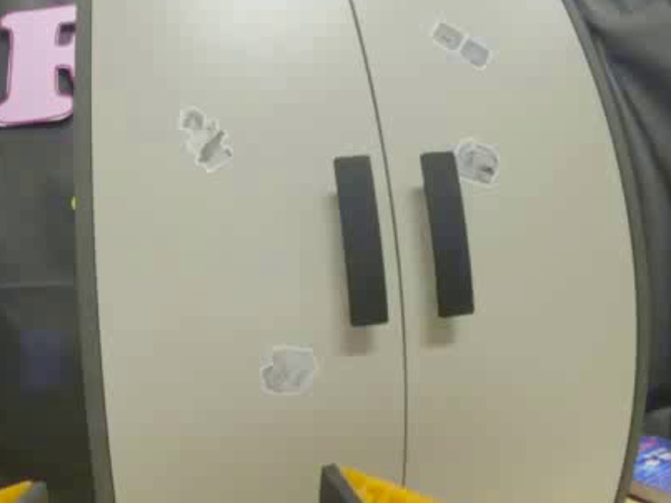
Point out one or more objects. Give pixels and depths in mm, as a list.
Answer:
- pale grey double-door shoe cabinet (355,244): 434 mm

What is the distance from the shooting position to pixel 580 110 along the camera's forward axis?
50.8 centimetres

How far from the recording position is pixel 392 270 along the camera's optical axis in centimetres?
46.9

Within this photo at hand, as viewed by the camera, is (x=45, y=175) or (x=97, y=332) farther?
(x=45, y=175)

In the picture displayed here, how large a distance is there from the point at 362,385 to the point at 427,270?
0.127m

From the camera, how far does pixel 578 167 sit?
0.504 m

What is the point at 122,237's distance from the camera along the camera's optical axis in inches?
17.06

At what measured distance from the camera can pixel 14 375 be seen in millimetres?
874

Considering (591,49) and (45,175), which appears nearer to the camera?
(591,49)

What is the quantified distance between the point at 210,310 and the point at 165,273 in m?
0.053

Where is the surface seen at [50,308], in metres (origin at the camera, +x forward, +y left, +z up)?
(0.908, 0.536, -0.134)

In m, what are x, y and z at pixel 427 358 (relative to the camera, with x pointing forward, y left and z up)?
(0.473, -0.087, -0.109)

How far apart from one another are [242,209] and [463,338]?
0.242 m

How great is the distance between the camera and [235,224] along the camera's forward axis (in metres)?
0.451

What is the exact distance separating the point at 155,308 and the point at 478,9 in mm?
475

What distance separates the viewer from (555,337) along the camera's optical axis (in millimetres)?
490

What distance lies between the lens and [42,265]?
911 millimetres
